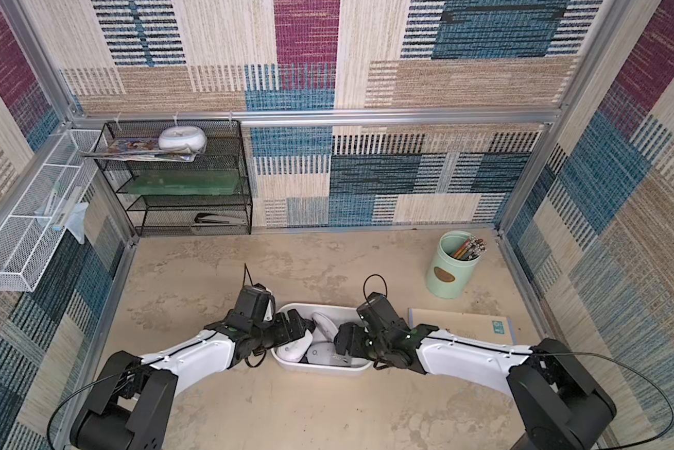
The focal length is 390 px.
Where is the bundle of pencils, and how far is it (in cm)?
(472, 248), 94.0 cm
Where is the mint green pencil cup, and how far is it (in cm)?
(447, 276), 99.4 cm
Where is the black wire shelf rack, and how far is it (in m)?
(159, 203), 1.171 m
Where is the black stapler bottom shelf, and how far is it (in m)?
(215, 218), 1.112 m
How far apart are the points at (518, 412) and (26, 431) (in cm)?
90.6
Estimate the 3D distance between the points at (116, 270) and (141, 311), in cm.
22.1
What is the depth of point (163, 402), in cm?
46.7
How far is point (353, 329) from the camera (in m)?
0.84
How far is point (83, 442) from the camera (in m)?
0.46
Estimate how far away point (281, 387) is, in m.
0.91
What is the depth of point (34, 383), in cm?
82.1
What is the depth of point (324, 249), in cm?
119.1
